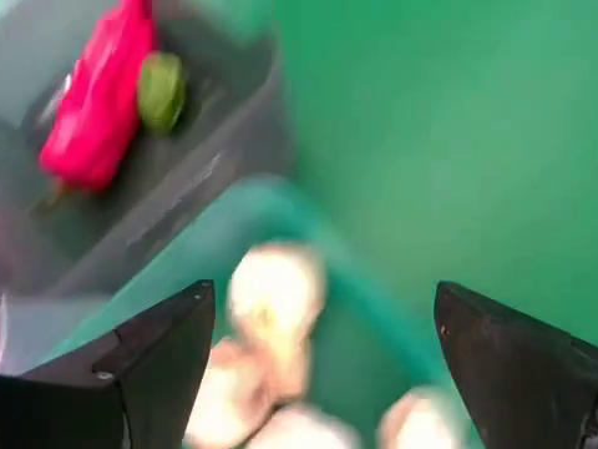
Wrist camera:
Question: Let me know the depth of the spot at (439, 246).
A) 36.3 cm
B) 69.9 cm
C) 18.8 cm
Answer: C

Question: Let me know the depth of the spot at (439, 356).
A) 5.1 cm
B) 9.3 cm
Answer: B

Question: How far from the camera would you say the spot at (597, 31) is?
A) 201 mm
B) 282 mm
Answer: A

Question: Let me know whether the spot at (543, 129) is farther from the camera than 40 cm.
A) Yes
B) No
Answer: B

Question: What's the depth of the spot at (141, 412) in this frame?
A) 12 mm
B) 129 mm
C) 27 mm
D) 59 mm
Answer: D

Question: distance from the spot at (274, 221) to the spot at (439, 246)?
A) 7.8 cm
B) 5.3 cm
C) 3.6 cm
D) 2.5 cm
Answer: A

